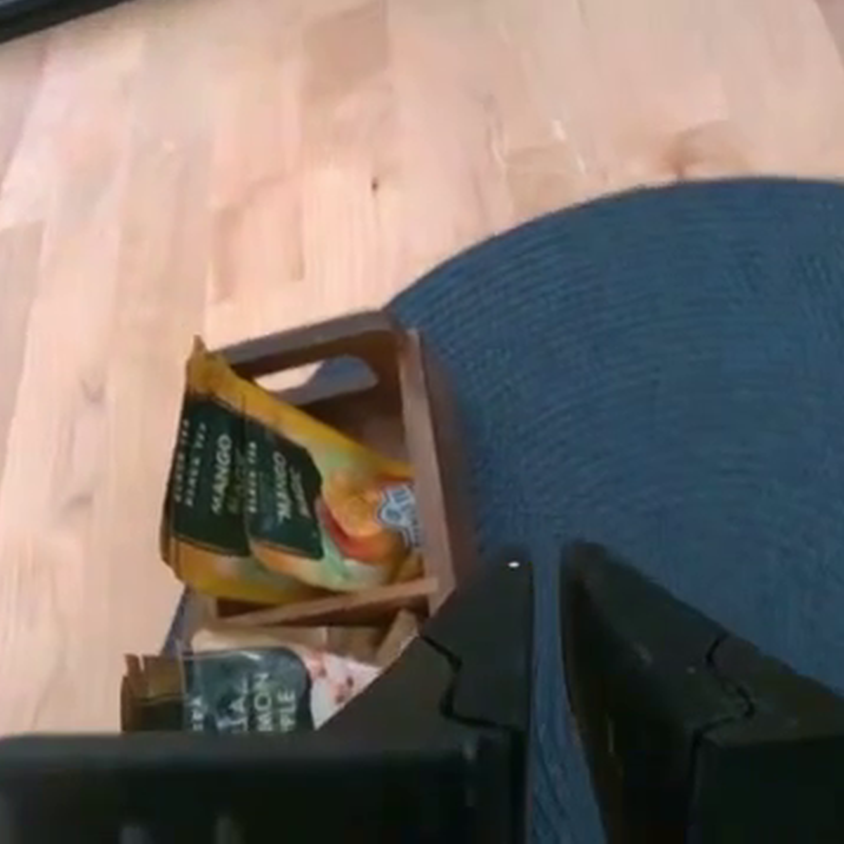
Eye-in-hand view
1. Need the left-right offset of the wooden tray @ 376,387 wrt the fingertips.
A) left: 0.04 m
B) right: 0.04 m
A
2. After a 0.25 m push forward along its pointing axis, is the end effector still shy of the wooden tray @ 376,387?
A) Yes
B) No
B
